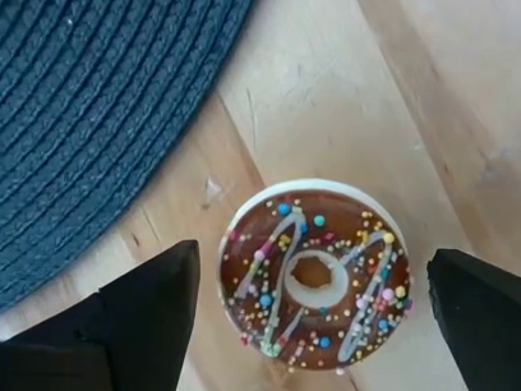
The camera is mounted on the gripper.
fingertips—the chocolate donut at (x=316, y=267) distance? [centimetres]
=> 0.4cm
